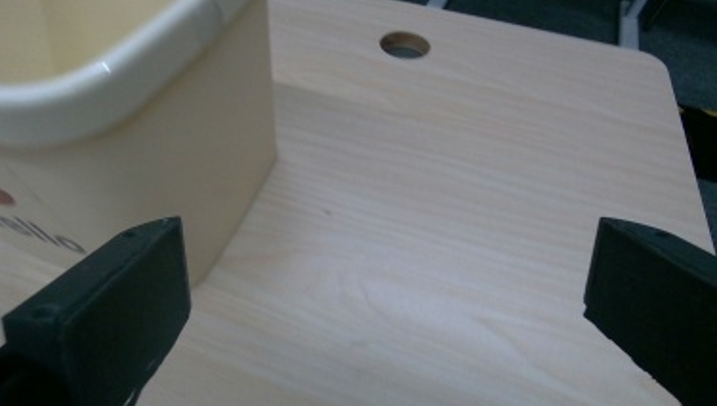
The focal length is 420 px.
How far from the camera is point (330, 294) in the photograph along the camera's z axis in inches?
9.48

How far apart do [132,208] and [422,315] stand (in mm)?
159

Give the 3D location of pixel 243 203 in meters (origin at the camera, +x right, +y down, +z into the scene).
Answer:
(-0.074, 0.000, 0.263)

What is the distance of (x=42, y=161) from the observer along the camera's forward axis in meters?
0.137

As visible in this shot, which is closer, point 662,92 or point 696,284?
point 696,284

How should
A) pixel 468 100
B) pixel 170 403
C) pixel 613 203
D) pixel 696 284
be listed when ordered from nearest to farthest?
pixel 696 284 < pixel 170 403 < pixel 613 203 < pixel 468 100

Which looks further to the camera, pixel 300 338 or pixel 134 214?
pixel 300 338

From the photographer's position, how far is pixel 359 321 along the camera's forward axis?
23.2 cm

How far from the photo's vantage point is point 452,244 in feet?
0.878

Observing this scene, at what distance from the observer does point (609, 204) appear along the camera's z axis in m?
0.296

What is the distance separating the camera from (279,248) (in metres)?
0.257

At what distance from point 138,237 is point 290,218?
195 mm

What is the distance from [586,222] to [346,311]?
0.581 feet

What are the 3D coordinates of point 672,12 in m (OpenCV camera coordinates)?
(1.358, -0.826, 1.807)

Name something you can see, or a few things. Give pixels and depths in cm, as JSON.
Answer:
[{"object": "bin", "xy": [109, 98], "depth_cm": 12.7}]

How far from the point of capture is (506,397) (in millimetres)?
213

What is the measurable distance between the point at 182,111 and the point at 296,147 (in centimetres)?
14.7

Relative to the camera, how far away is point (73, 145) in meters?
0.131
